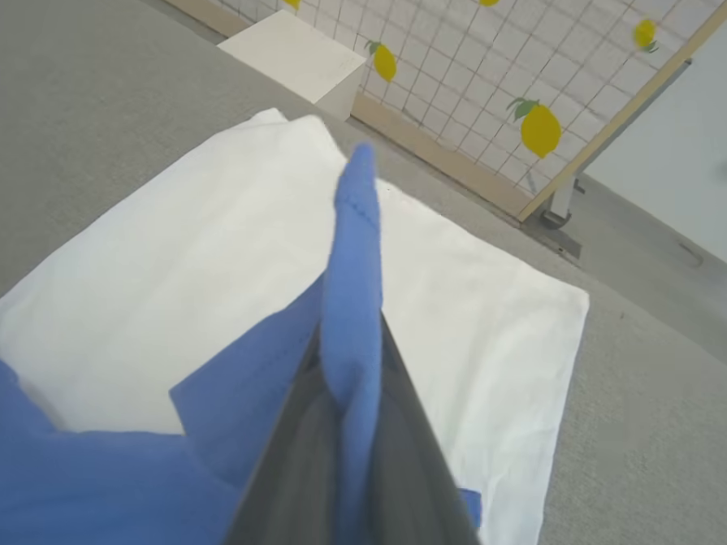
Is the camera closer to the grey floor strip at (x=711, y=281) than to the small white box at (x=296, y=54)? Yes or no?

No

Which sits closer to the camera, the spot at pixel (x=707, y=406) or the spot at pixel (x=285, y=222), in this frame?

The spot at pixel (x=285, y=222)

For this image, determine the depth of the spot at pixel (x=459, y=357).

28.5 centimetres

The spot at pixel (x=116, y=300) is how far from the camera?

23.5 centimetres

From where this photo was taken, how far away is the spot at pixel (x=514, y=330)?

31.3 centimetres

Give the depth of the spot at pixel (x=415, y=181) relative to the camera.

37.7 centimetres

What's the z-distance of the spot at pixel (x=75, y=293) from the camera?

23.0 centimetres

